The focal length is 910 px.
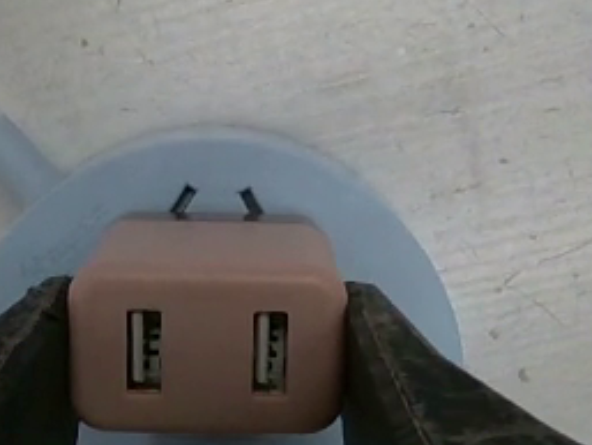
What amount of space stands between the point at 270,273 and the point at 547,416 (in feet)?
0.365

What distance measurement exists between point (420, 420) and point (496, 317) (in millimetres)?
125

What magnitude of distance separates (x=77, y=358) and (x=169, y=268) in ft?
0.062

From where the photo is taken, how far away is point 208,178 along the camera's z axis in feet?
0.557

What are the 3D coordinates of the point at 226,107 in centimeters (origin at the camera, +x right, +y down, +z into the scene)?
(-1.5, -2.5, 19.6)

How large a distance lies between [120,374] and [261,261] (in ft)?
0.085

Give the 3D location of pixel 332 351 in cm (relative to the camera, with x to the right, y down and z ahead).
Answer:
(0.5, 1.8, 13.1)

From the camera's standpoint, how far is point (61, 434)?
0.126m

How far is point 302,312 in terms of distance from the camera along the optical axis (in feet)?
0.423

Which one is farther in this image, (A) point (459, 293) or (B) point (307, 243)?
(A) point (459, 293)

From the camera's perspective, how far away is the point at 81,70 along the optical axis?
0.193 metres

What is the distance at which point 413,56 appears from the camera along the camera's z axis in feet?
0.648

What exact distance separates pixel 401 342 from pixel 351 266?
0.061 m

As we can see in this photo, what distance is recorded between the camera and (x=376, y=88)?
19.8cm

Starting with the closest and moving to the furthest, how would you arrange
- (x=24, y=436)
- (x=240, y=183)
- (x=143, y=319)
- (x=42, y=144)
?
(x=24, y=436), (x=143, y=319), (x=240, y=183), (x=42, y=144)

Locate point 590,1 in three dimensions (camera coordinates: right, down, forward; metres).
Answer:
(0.064, -0.048, 0.198)

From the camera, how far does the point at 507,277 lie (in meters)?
0.207

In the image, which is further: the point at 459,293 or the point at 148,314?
the point at 459,293

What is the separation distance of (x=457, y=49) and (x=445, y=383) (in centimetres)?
11.5

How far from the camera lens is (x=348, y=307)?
0.131m

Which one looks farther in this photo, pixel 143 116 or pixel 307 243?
pixel 143 116

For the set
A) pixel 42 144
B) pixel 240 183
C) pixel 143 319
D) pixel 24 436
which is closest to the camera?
pixel 24 436

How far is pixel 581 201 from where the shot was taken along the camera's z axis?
8.10 inches
